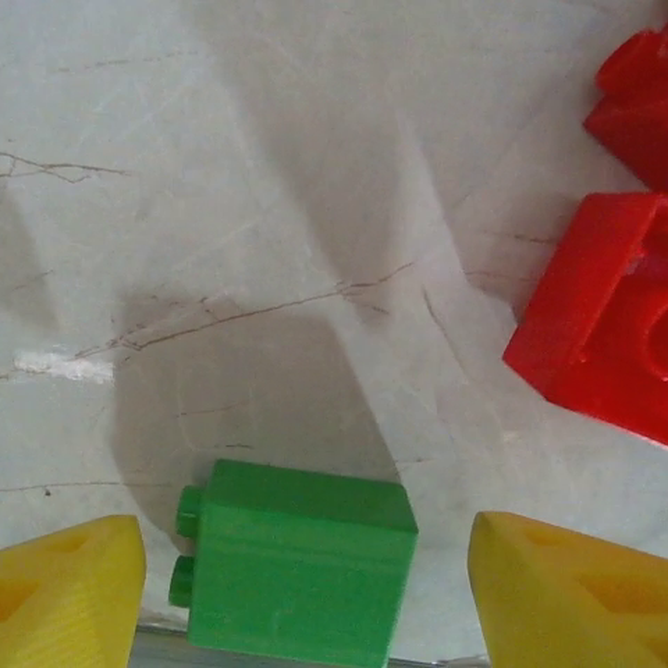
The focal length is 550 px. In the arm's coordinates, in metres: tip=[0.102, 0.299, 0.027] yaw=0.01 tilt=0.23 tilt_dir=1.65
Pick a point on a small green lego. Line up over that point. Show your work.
Small green lego: pixel (295, 574)
Going straight down, the gripper lands at: (305, 531)
Error right in the picture: about -0.001 m
Error up in the picture: about -0.008 m
Picture right, in the arm's axes = (cos(yaw), sin(yaw)) = (cos(0.01), sin(0.01)) = (1.000, 0.010)
Picture up, in the arm's axes = (-sin(yaw), cos(yaw)) = (-0.010, 1.000)
Move = error right * picture right + error up * picture up = -0.001 * (1.000, 0.010) + (-0.008) * (-0.010, 1.000) = (-0.001, -0.008) m
New position = tip + move = (0.102, 0.299) + (-0.001, -0.008) = (0.101, 0.291) m
Length of the move = sqrt((-0.001)^2 + (-0.008)^2) = 0.008 m
Lined up already (within 0.02 m)? 0.008 < 0.02, so yes
